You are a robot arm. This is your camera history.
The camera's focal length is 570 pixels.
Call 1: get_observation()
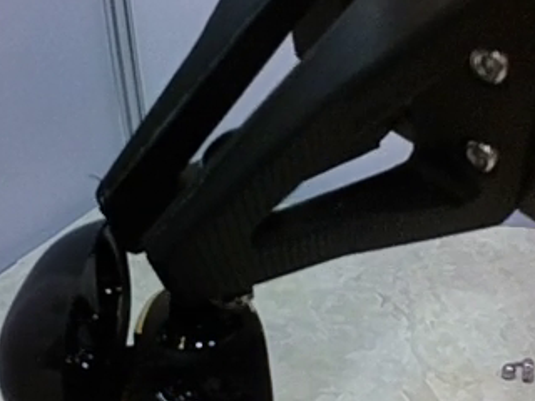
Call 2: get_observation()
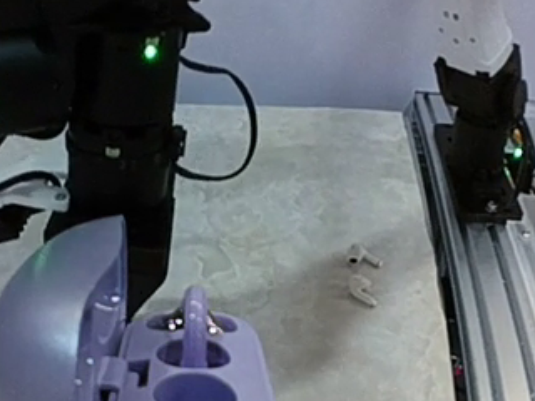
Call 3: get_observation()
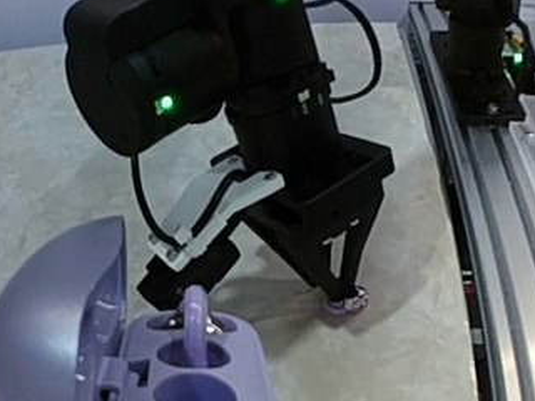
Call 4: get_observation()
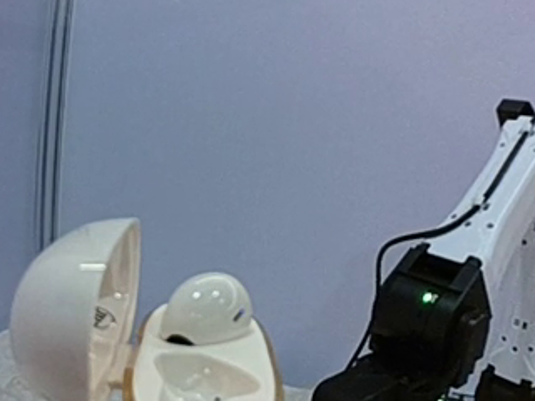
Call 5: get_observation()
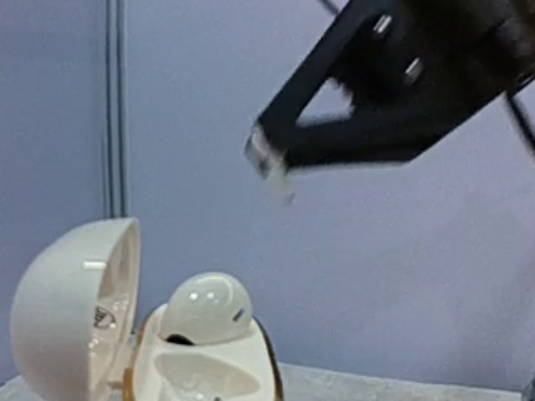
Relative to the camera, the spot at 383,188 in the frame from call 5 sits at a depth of 33.0 inches.
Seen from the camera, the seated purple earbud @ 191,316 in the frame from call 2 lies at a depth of 3.9 inches.
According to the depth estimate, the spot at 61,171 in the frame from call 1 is 30.4 inches from the camera.
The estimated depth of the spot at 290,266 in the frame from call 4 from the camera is 34.5 inches.
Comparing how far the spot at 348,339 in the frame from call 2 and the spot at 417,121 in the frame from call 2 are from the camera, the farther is the spot at 417,121 in the frame from call 2.
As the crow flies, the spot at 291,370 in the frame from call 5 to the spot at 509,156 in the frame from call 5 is 17.6 inches.
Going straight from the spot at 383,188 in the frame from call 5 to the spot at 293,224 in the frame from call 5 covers 6.1 inches.
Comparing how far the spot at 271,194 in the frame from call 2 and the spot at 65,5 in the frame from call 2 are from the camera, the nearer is the spot at 65,5 in the frame from call 2.
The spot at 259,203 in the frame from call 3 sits 12.2 inches from the camera.
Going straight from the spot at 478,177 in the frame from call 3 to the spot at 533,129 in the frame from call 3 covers 3.7 inches.
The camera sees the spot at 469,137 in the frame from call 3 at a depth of 19.9 inches.
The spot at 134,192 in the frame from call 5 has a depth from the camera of 39.3 inches.
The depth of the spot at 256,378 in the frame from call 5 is 3.2 inches.
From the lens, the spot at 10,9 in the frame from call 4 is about 31.6 inches away.
